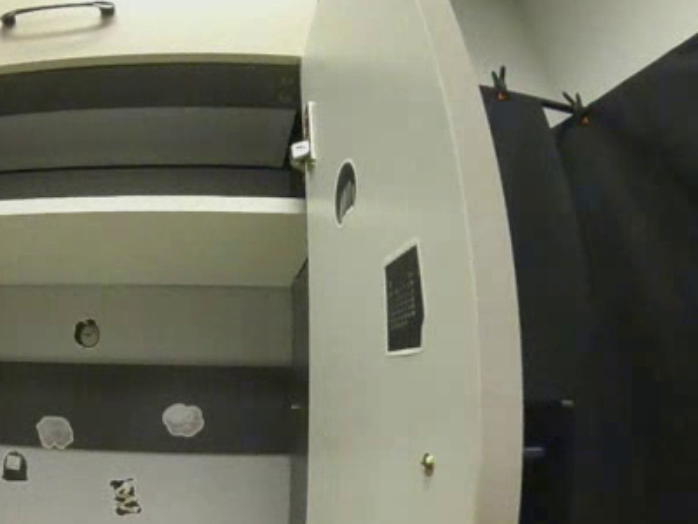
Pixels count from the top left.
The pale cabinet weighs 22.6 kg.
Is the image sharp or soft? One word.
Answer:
Soft
The spot at 533,318 and the spot at 126,46: which one is nearer to the camera?
Answer:
spot at 126,46
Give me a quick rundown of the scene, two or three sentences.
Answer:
A pale cabinet with an open compartment fills the left and middle of the view, with several sticker-like cutouts on its surfaces and a small brass-coloured knob on the pale panel. Dark curtain-like sheets hang on the right, held up with clips, in front of a light wall.
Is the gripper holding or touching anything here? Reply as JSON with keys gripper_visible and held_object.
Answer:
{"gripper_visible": false, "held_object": null}
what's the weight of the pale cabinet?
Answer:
The pale cabinet weighs 22.6 kg.
which is deeper the spot at 369,144 or the point near 75,236
Answer:
point near 75,236
Tell me if the point near 124,498 is farther away than the spot at 463,510. (Y/N)
Answer:
Y.
Depth to the point near 75,23, please. Give it in cm. Round it. Digits only.
Answer:
48
